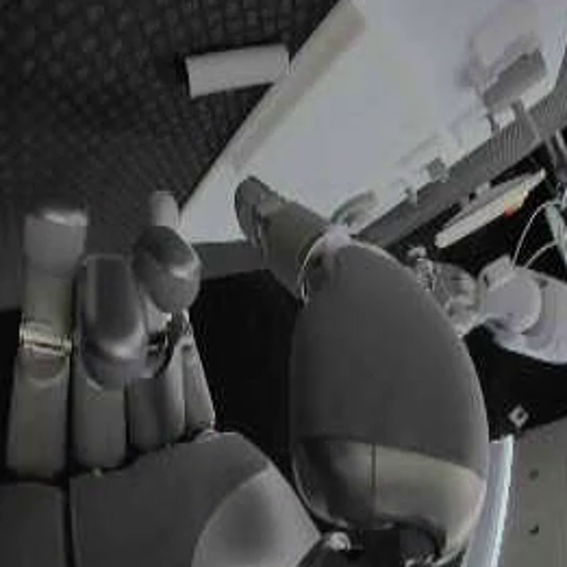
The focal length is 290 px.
The distance from the camera to point 292,107 is 146 millimetres.
The distance between the lens and point 148,96 is 119 millimetres.
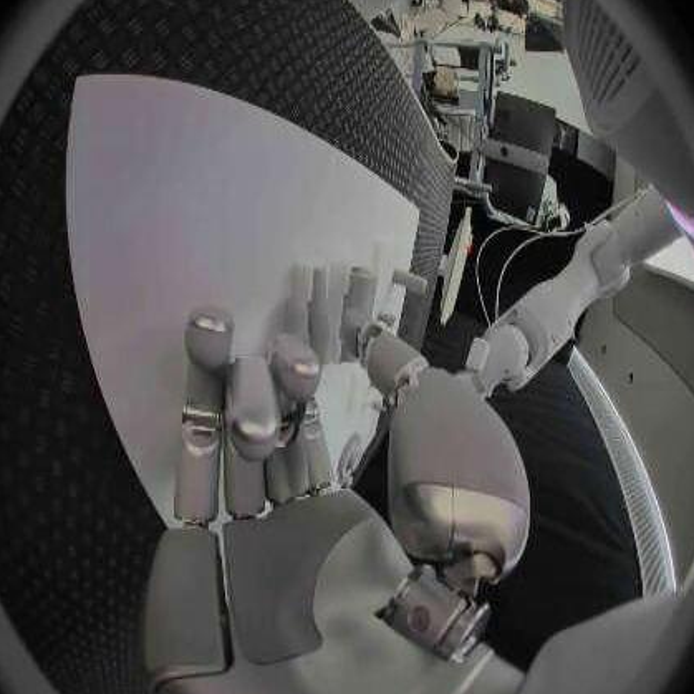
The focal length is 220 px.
The distance from the camera to point 453,285 is 1257 millimetres.
The distance between the lens and point 469,148 is 1301 millimetres.
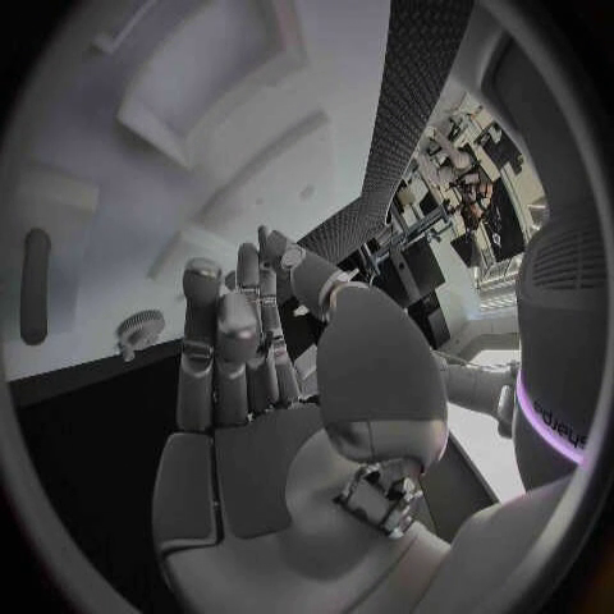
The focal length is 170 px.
The distance from the camera to point 367,227 is 429 millimetres.
The distance between the lens and point 152,238 is 91 millimetres.
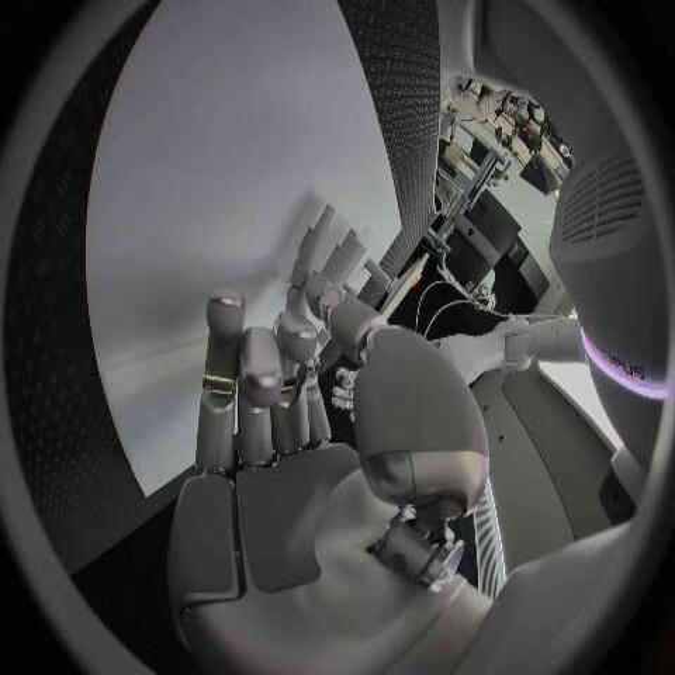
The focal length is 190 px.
The distance from the camera to point 460,222 is 931 millimetres.
The distance between the lens and point 398,251 is 434 millimetres.
